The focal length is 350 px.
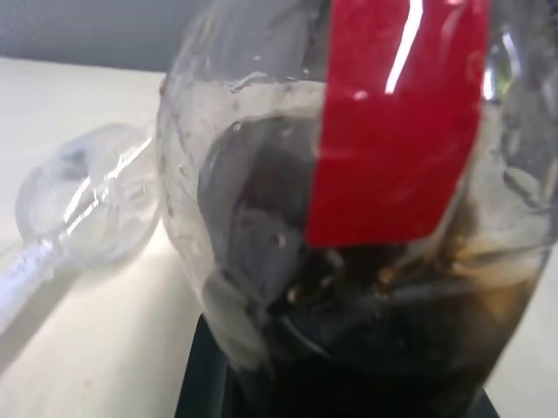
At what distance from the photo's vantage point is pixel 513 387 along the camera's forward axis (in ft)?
0.550

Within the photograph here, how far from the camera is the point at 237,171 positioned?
0.696ft

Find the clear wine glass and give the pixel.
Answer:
(88,199)

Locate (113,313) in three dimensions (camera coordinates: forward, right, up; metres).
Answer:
(0.182, -0.088, -0.055)

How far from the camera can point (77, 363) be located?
0.524ft

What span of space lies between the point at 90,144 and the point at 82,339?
0.351ft

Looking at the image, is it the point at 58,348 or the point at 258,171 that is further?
the point at 258,171

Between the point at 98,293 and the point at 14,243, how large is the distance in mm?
80

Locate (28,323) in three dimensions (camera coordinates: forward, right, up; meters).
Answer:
(0.175, -0.129, -0.058)

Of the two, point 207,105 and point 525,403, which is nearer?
point 525,403

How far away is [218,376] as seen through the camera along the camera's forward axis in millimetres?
68

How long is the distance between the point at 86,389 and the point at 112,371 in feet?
0.039

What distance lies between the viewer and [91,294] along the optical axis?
0.626 ft

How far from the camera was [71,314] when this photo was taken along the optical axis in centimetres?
18.0

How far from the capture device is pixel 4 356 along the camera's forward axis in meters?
0.160

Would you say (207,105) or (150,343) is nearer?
(150,343)

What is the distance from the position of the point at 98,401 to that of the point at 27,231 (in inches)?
3.59

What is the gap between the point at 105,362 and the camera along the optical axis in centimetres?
16.1
